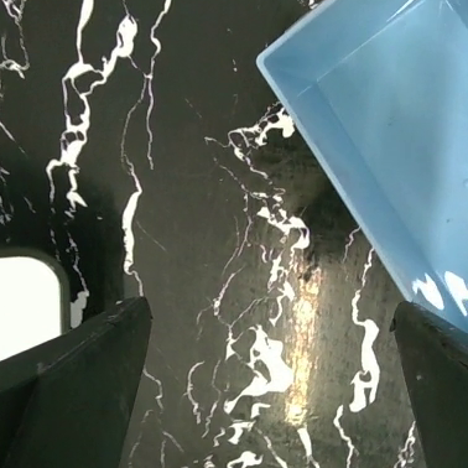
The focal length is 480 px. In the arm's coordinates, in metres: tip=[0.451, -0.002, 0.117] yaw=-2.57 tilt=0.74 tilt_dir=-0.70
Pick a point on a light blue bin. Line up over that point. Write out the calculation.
Light blue bin: at (430, 108)
Where the gripper would land: (326, 251)
Error right in the picture ~ 0.046 m
Error up in the picture ~ 0.070 m
Picture right, in the arm's axes = (cos(yaw), sin(yaw)) = (cos(-2.57), sin(-2.57)) = (-0.841, -0.541)
Picture up, in the arm's axes = (-sin(yaw), cos(yaw)) = (0.541, -0.841)
Move = error right * picture right + error up * picture up = 0.046 * (-0.841, -0.541) + 0.070 * (0.541, -0.841) = (-0.001, -0.084) m
Target = tip + move = (0.451, -0.002) + (-0.001, -0.084) = (0.450, -0.086) m
Length of the move = sqrt((-0.001)**2 + (-0.084)**2) = 0.084 m
Already lined up (within 0.02 m)? 0.084 >= 0.02, so no
